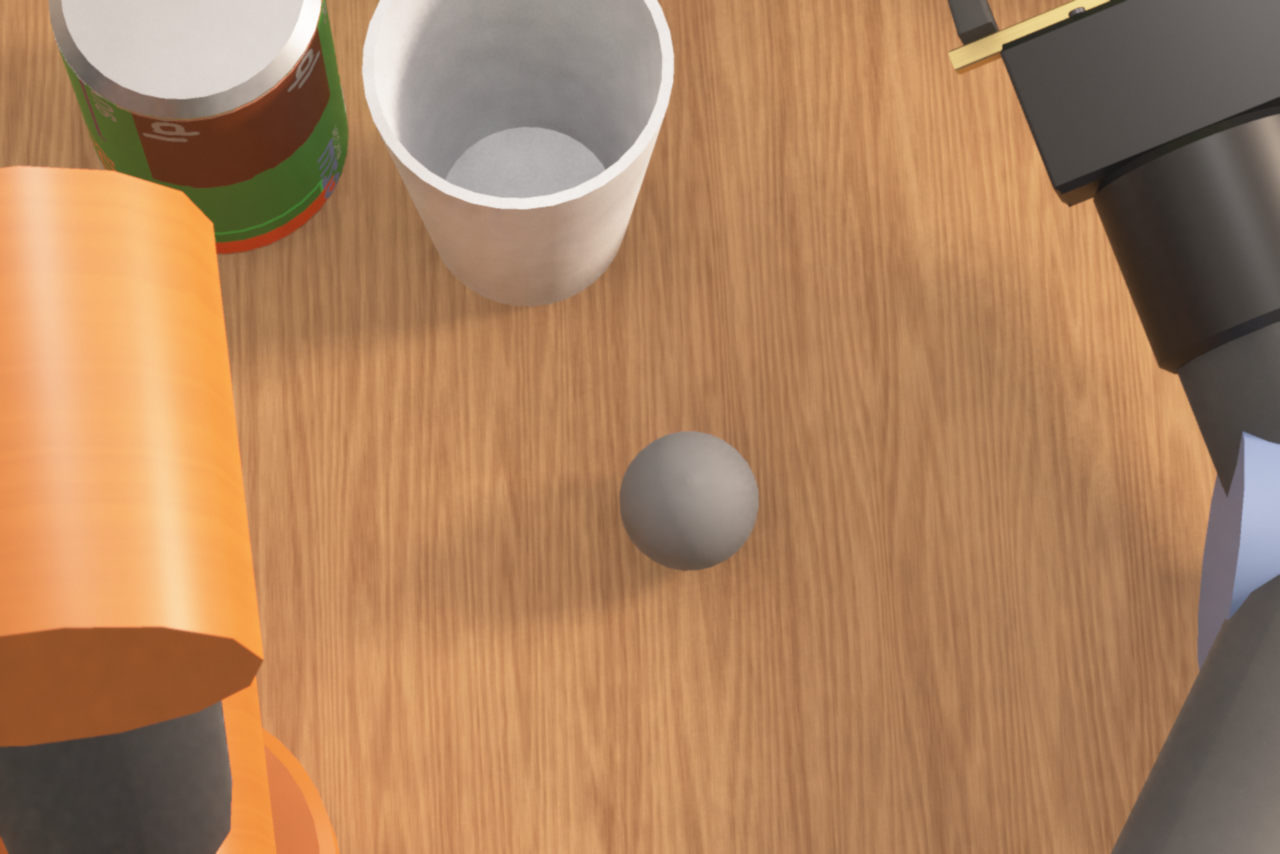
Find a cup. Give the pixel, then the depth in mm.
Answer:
(521, 130), 1072 mm

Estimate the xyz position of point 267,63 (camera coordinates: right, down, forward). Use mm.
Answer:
(-100, -97, 963)

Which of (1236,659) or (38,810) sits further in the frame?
(1236,659)

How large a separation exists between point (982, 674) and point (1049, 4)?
0.692ft

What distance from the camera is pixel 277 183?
3.355 feet

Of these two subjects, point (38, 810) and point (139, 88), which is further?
point (139, 88)

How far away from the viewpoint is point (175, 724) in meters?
0.737

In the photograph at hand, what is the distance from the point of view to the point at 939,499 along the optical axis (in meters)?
1.042

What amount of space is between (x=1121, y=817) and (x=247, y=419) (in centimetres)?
27.6

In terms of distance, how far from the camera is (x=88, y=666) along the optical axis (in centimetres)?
61.3

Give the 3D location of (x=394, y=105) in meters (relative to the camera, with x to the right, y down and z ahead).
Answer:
(-0.068, -0.089, 0.994)

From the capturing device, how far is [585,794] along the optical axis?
101.4cm

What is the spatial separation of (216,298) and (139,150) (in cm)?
35.8

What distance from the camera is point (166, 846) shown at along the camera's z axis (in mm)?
826

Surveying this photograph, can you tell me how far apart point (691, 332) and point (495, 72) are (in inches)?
3.76

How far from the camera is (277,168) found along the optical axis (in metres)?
1.014

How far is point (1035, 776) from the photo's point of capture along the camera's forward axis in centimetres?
101.6

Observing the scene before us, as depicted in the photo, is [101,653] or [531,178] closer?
[101,653]
